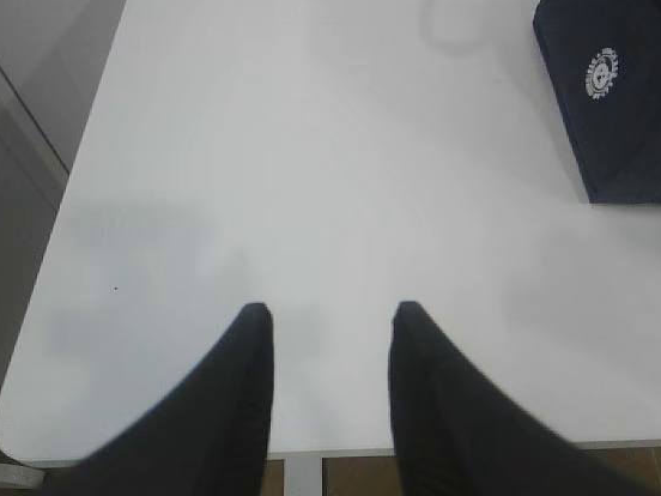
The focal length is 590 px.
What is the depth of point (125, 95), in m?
0.467
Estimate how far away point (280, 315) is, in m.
0.342
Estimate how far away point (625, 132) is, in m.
0.329
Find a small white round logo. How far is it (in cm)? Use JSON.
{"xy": [601, 72], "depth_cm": 35.4}
